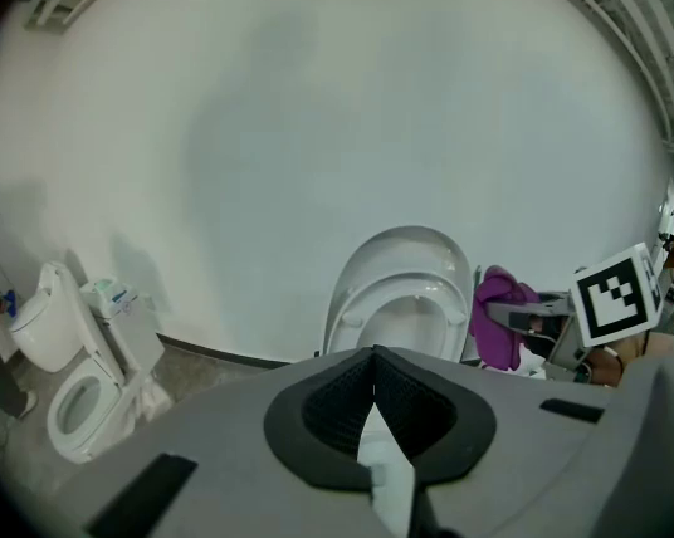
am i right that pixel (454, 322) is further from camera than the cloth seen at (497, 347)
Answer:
yep
